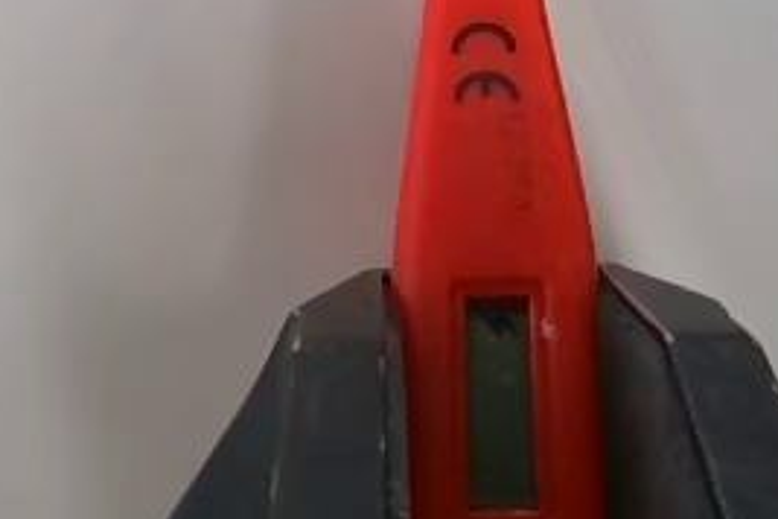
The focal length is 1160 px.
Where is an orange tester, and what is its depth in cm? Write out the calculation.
Pixel: (493, 395)
Edge pixels: (394, 284), (595, 278)
Apparent span = √((595 - 394)² + (284 - 278)²) = 201 px
Real span ≈ 1.6 cm
Distance = focal length × real span / apparent span = 1160 × 1.6 / 201 = 9.2 cm
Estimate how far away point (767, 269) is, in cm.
11.0
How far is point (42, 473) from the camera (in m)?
0.099
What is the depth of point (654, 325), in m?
0.081
